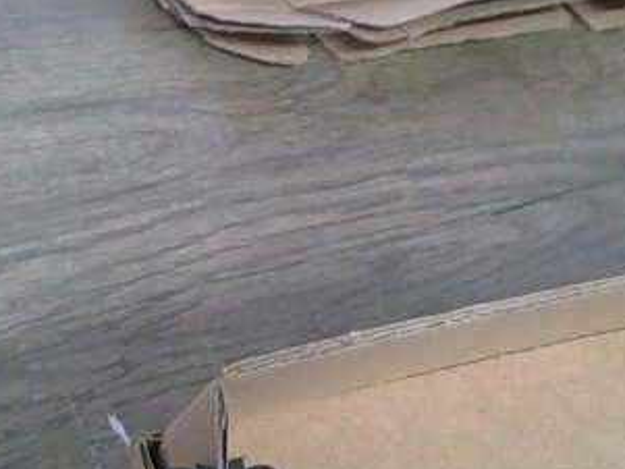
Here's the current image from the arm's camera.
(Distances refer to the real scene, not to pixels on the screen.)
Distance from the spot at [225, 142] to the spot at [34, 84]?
Approximately 8.4 cm.

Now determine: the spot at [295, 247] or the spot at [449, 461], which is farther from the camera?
The spot at [295, 247].

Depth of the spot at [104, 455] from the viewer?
Approximately 23.9 cm.

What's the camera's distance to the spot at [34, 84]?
Approximately 32.8 cm.

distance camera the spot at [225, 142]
Approximately 33.9 cm.

